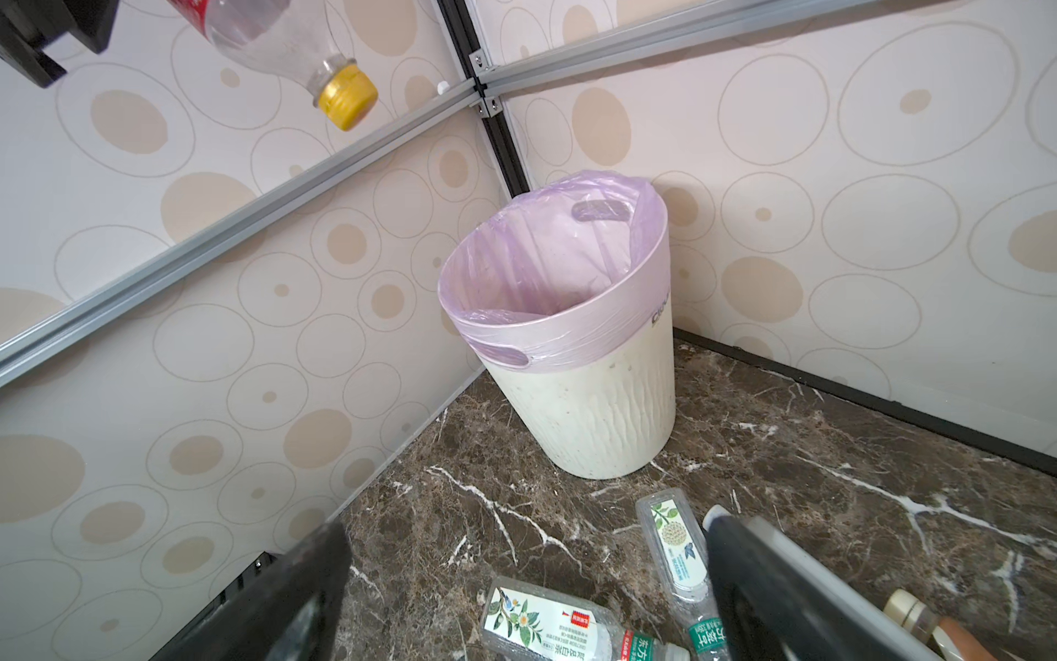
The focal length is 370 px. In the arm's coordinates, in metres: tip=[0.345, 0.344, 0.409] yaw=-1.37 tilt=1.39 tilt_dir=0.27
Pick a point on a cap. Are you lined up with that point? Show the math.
Cap: pixel (346, 97)
Where the gripper would land, going straight down: below the image
Error right in the image ≈ -0.065 m
Error up in the image ≈ 0.178 m
Image right, in the arm's axes = (cos(yaw), sin(yaw)) = (cos(-1.37), sin(-1.37)) = (0.199, -0.980)
Image up, in the arm's axes = (-sin(yaw), cos(yaw)) = (0.980, 0.199)
Move = error right * image right + error up * image up = -0.065 * (0.199, -0.980) + 0.178 * (0.980, 0.199) = (0.162, 0.099) m
New position = tip + move = (0.345, 0.344) + (0.162, 0.099) = (0.507, 0.443) m
Distance to move = sqrt(0.162^2 + 0.099^2) = 0.190 m
Lined up (within 0.02 m)? 0.190 >= 0.02, so no
